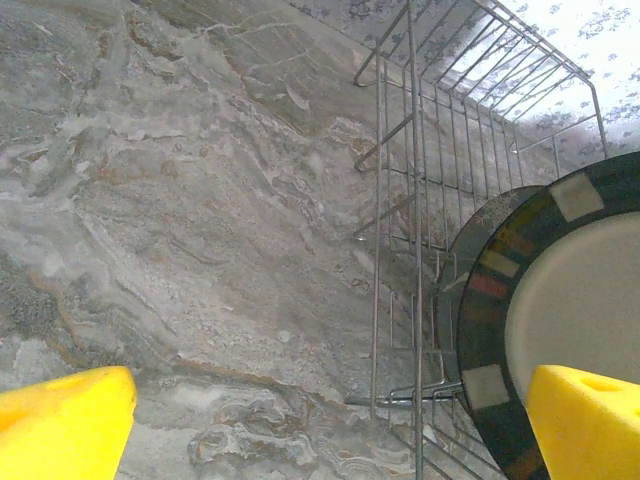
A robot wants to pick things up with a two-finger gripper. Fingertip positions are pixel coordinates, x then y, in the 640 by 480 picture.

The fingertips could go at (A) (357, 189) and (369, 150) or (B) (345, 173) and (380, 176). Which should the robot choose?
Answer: B

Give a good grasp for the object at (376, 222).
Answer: [[352, 189], [374, 187]]

